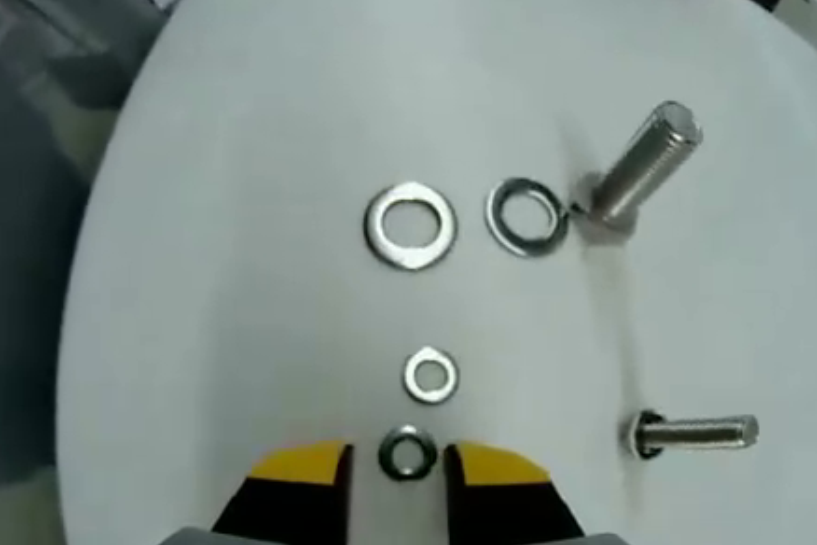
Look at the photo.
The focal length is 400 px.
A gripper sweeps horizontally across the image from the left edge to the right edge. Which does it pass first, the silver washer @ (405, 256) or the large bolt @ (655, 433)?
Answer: the silver washer
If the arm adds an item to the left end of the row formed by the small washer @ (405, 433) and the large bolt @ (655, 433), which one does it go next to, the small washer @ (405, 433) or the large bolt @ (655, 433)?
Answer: the small washer
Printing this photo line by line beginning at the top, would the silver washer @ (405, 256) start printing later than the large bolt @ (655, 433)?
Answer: no
